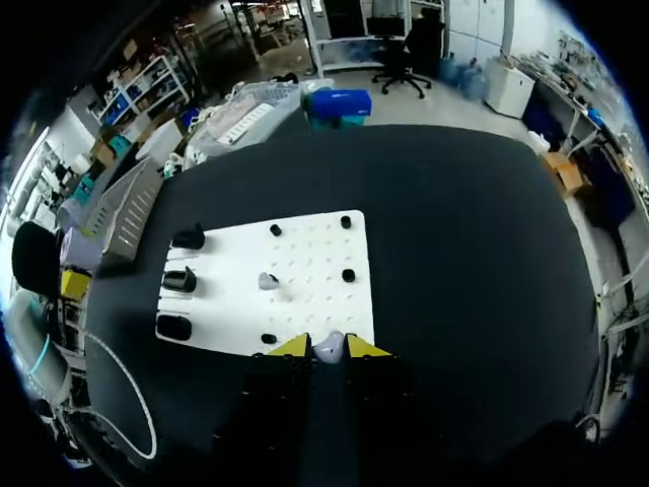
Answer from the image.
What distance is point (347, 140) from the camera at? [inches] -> The distance between the lens and point (347, 140) is 12.0 inches.
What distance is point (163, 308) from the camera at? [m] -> From the viewpoint of this photo, point (163, 308) is 0.235 meters away.
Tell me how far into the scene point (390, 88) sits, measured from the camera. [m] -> From where the picture was taken, point (390, 88) is about 1.747 meters away.
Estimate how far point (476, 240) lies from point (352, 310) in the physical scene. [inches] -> A straight line from point (352, 310) to point (476, 240) would be 6.4 inches long.
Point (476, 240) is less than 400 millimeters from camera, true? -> yes
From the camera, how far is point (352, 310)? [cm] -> From the viewpoint of this photo, point (352, 310) is 19.6 centimeters away.
